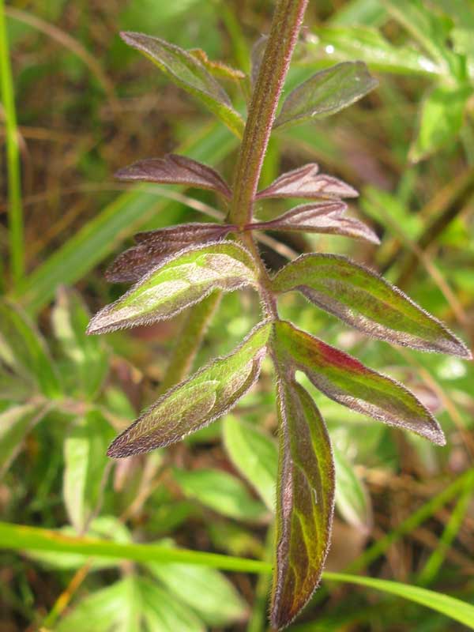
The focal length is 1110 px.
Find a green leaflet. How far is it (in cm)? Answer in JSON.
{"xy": [355, 384], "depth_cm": 16.0}
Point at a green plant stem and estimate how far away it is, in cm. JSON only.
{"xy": [189, 340], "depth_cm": 20.0}
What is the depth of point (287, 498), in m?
0.15
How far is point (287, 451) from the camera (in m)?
0.16
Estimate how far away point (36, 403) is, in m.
0.22
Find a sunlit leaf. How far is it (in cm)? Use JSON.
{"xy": [366, 302], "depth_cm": 16.1}
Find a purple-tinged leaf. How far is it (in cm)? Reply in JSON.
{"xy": [302, 502], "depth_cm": 15.5}
